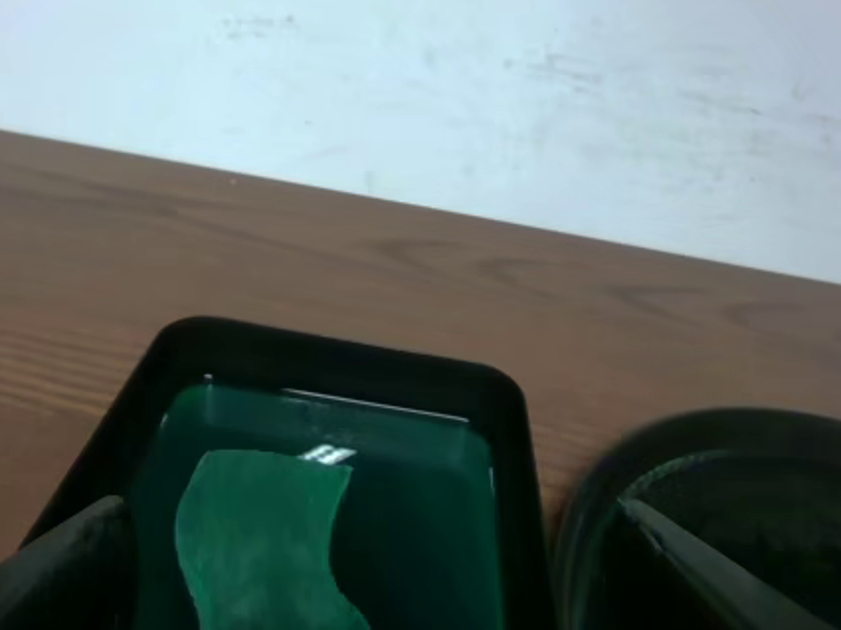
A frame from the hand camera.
In the pointing direction, the distance still to close between the jaws and the green sponge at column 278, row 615 is 8.3cm.
The end effector points straight at the green sponge after shifting 3.3cm to the left and 12.3cm down.
